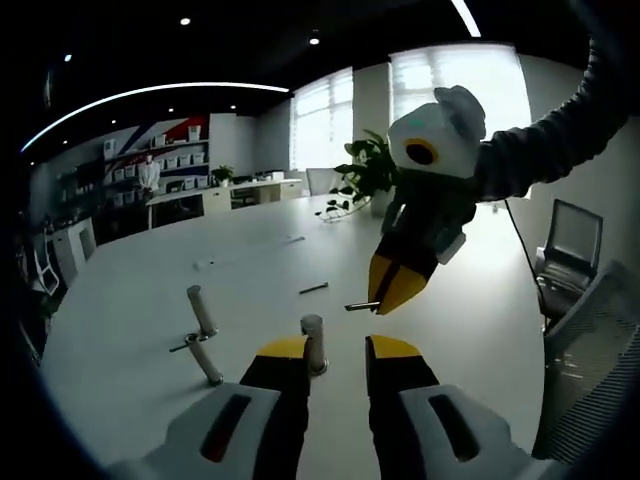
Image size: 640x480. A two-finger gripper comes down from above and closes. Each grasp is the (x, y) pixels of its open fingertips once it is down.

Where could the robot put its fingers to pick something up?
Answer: [[186, 315], [215, 306]]

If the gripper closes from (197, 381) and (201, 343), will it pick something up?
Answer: Yes

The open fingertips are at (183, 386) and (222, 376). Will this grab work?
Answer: No

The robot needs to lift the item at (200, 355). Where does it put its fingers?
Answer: [[182, 366], [217, 355]]

